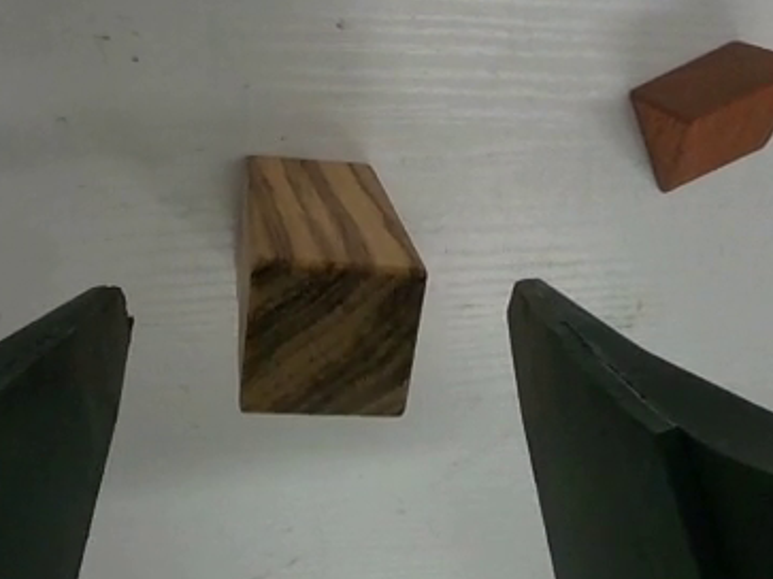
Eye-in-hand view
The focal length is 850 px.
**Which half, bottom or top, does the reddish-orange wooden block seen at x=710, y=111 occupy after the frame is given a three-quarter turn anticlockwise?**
Bottom

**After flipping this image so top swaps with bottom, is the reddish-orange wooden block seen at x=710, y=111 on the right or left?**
Right

